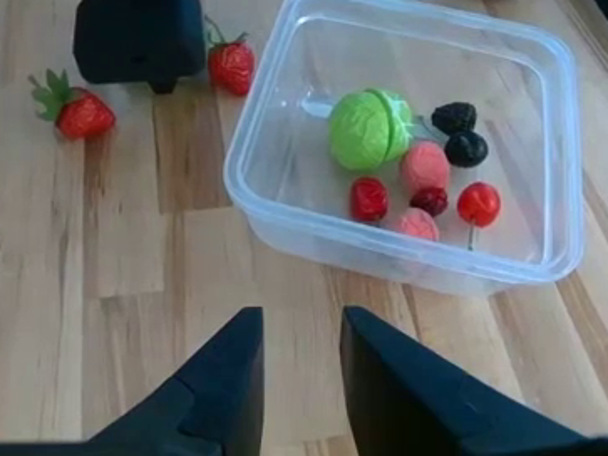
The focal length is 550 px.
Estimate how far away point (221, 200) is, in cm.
32.6
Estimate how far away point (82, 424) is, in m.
0.260
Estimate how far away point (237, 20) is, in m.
0.403
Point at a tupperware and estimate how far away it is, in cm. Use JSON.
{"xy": [407, 145], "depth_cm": 32.2}
